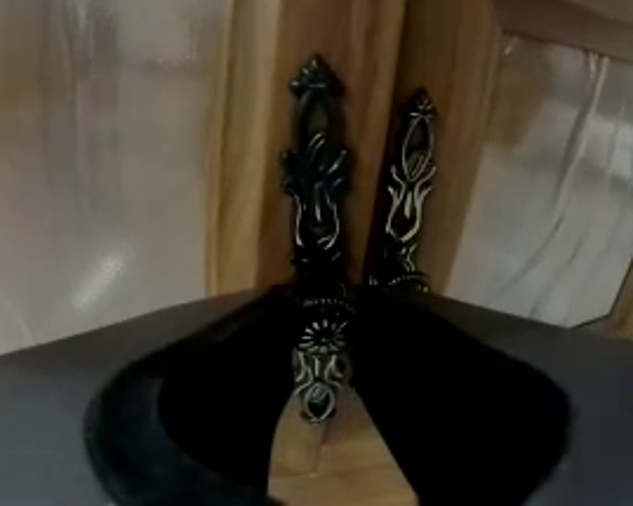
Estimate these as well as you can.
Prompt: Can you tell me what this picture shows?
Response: A black gripper is reaching around one of two ornate dark metal handles on wooden doors with pale, shiny panels.

Prompt: Estimate how far from the lens the brown wooden cabinet door @ (34,123) is. No need to be exact.
Response: roughly 10 centimetres

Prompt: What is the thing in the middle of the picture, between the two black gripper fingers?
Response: An ornate metal handle

Prompt: Range to pixel (125,43)? No need to be exact.
Response: roughly 9 centimetres

Prompt: Which one is deeper in the image, pixel (304,41) or pixel (90,125)?
Response: pixel (90,125)

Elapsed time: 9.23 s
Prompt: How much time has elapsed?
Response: 9.23 s

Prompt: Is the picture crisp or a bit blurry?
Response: A bit blurry

